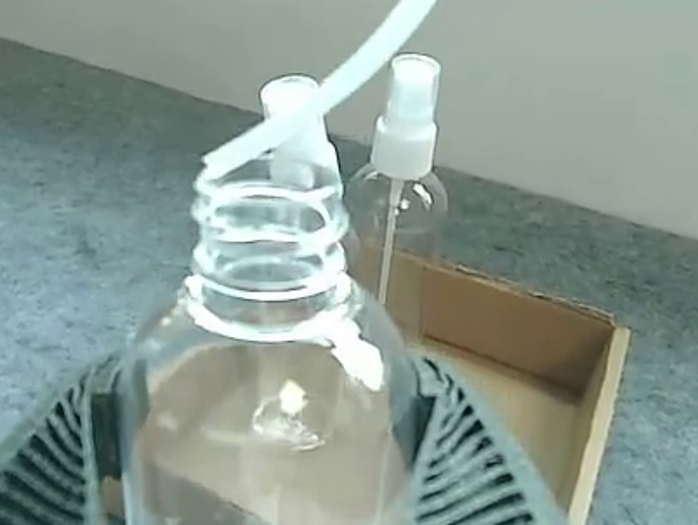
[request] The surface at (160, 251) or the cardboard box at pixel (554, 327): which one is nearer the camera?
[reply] cardboard box at pixel (554, 327)
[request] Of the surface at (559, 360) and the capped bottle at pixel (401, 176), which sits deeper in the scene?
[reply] surface at (559, 360)
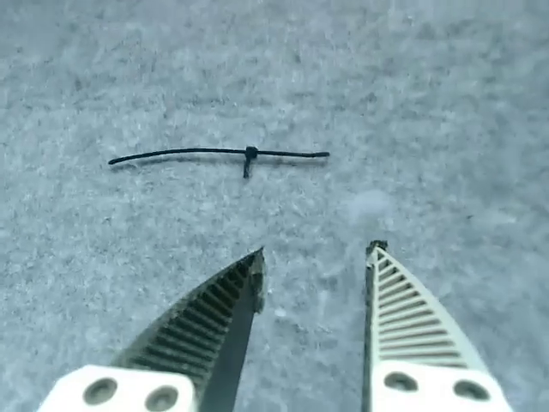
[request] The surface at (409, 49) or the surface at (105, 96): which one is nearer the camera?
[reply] surface at (409, 49)
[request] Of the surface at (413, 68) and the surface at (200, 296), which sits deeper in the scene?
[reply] surface at (413, 68)
